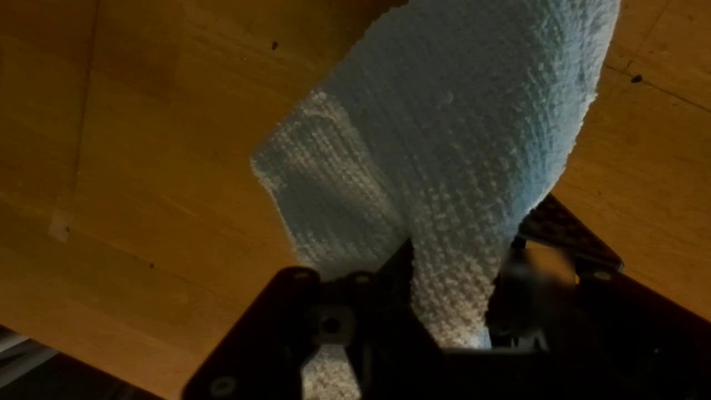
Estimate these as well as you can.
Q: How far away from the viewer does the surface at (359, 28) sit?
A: From where the picture was taken, the surface at (359, 28) is about 11.5 in away.
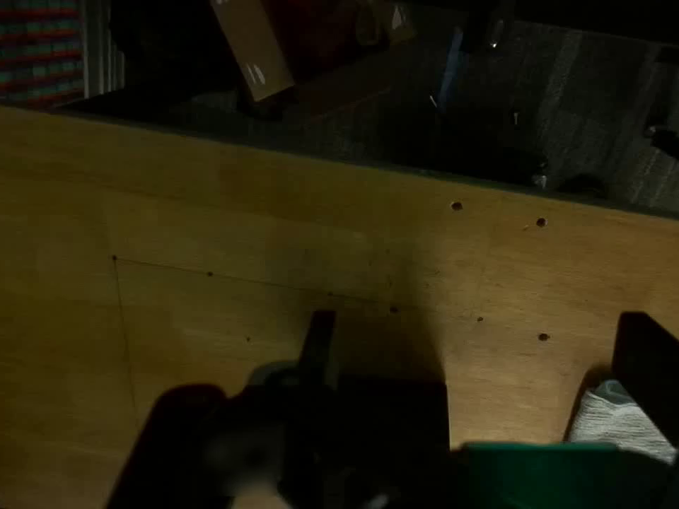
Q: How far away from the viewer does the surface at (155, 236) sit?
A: From where the picture was taken, the surface at (155, 236) is about 21.7 in away.
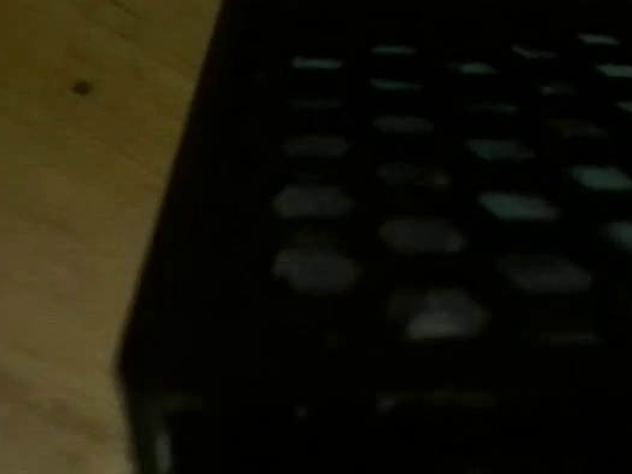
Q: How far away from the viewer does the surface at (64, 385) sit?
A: From where the picture was taken, the surface at (64, 385) is about 11.1 in away.
